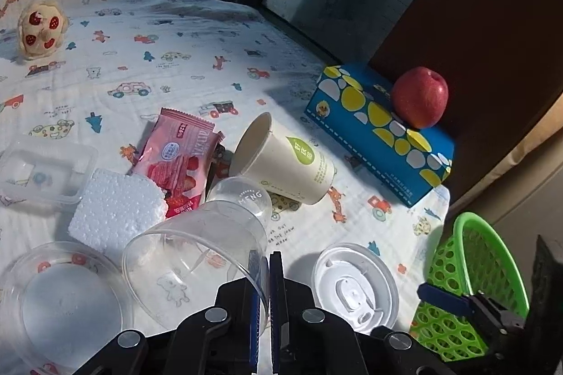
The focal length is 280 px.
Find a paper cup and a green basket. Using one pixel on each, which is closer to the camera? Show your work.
Paper cup: pixel (275, 159), depth ≈ 22.9 cm
Green basket: pixel (474, 261), depth ≈ 39.5 cm
Depths: 22.9 < 39.5
Closer to the camera: paper cup
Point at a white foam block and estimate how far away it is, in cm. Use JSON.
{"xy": [118, 205], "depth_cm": 17.4}
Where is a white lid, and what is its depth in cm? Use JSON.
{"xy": [353, 283], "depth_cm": 24.7}
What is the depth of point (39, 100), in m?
0.224
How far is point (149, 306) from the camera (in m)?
0.123
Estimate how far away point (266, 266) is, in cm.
12.0
